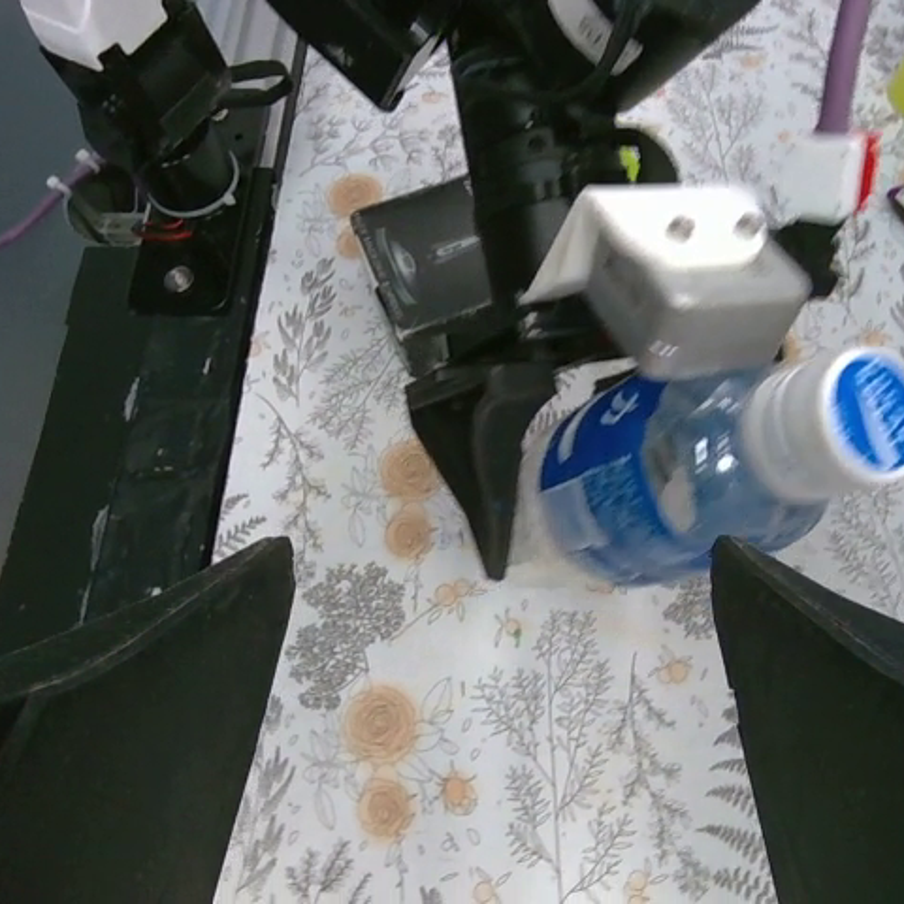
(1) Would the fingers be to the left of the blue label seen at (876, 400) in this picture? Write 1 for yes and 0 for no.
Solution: 1
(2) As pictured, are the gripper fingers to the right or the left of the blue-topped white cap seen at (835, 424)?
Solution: left
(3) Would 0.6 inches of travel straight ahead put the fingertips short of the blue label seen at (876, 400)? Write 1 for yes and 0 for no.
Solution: 1
